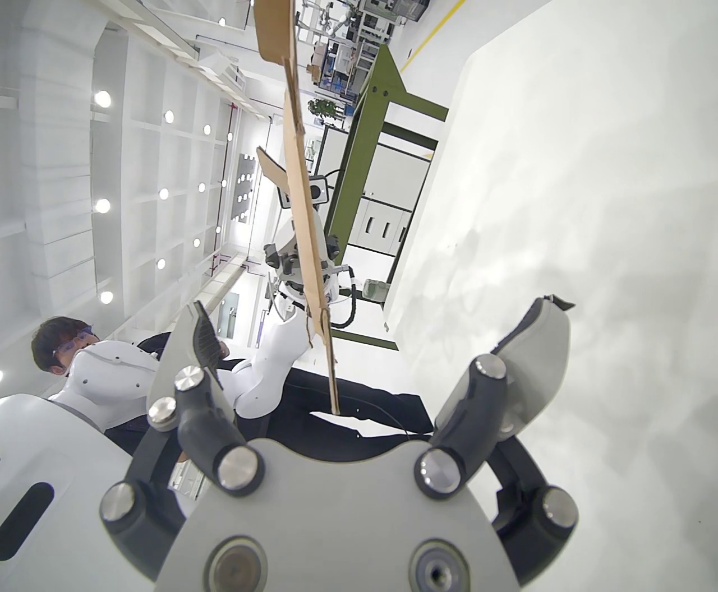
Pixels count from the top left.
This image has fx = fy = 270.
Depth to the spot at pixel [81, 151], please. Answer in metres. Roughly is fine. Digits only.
4.04

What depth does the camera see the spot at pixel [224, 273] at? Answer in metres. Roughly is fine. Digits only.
6.68

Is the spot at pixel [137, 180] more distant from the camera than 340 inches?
No.

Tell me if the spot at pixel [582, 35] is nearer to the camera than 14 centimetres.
No.

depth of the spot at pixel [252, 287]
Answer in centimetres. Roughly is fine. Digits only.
662

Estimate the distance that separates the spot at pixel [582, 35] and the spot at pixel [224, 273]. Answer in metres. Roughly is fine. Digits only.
7.21

